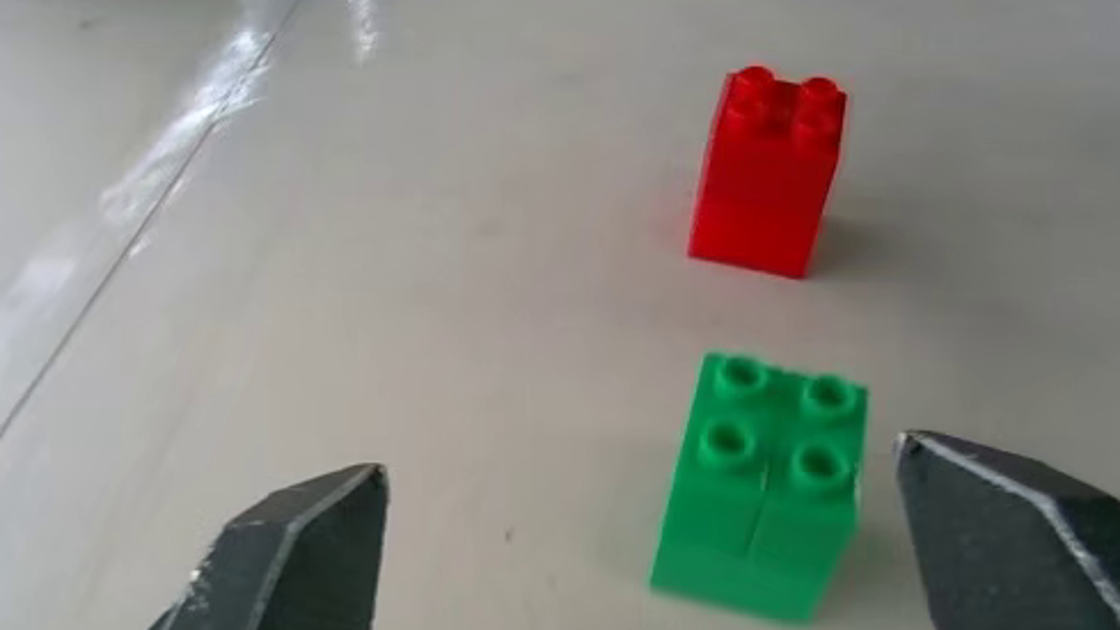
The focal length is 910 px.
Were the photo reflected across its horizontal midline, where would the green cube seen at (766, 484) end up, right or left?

Right.

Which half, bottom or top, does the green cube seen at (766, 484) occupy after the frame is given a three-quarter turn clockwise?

Top.

